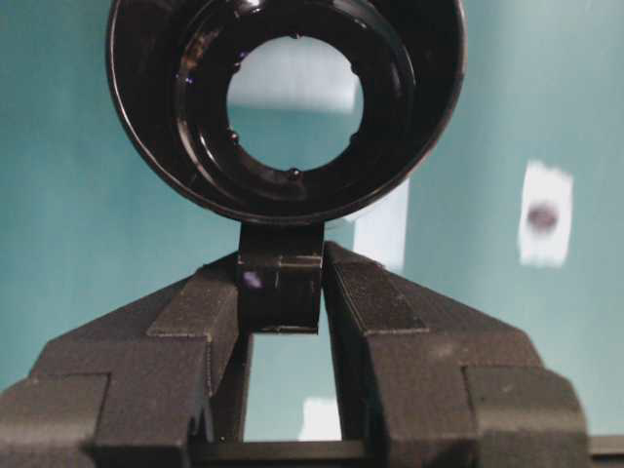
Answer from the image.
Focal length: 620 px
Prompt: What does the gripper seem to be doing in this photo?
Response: Holding up a round, open object

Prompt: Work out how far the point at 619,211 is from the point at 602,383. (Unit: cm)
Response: 6.3cm

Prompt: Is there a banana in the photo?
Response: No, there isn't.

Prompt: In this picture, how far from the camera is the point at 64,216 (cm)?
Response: 22.3cm

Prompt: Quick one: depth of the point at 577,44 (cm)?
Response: 21.9cm

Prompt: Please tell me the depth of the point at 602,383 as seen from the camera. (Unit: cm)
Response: 22.4cm

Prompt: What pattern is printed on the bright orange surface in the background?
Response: The background surface is teal, not bright orange.

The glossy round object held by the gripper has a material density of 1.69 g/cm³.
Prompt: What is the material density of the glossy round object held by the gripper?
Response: 1.69 g/cm³

